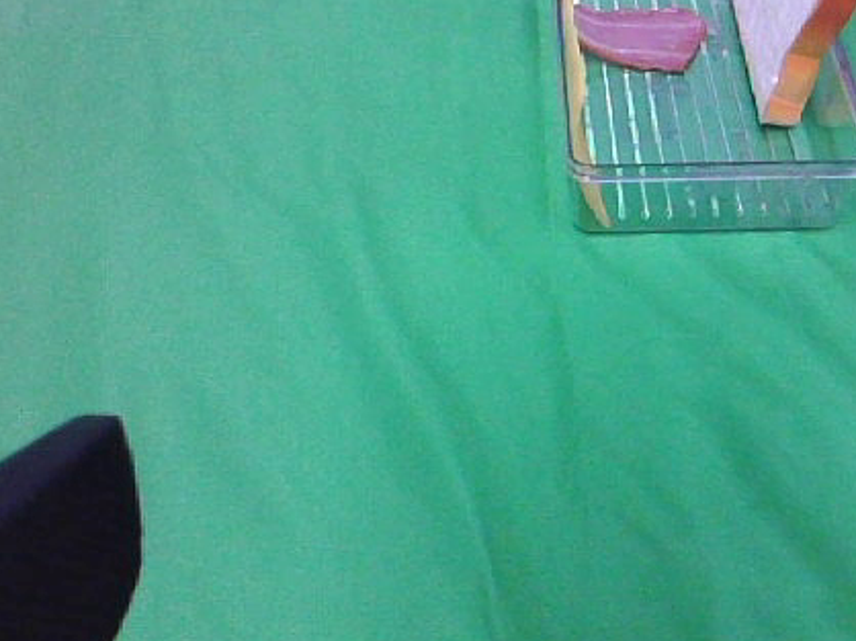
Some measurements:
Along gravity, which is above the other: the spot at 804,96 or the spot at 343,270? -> The spot at 804,96 is higher.
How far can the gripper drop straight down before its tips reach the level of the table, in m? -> I'd estimate 0.242 meters.
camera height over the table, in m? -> The camera is at 0.355 meters.
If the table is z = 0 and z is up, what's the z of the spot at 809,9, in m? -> Its height is 0.070 meters.
